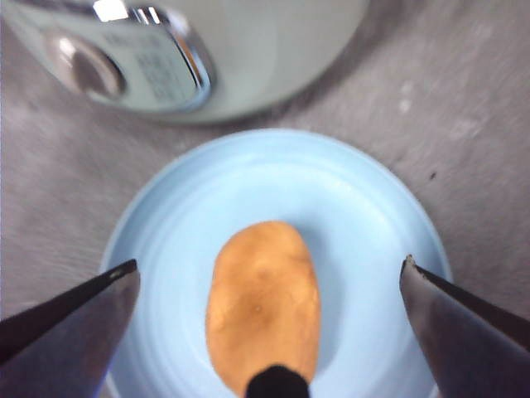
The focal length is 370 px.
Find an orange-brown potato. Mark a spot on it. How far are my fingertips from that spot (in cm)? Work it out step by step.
Where the fingertips would meet: pixel (271, 269), depth ≈ 13.4 cm
Orange-brown potato: pixel (263, 304), depth ≈ 17.6 cm
Forward = object depth - fingertip depth = 17.6 - 13.4 = 4.2 cm
Right of the fingertips ≈ -0.4 cm
Down from the fingertips ≈ 2.4 cm
Straight-line distance = sqrt(forward^2 + right^2 + down^2) = sqrt(4.2^2 + (-0.4)^2 + 2.4^2) = 4.9 cm
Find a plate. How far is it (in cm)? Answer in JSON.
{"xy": [359, 221], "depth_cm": 24.0}
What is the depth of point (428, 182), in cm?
25.2
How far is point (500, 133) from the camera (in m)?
0.26
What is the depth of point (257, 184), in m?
0.25
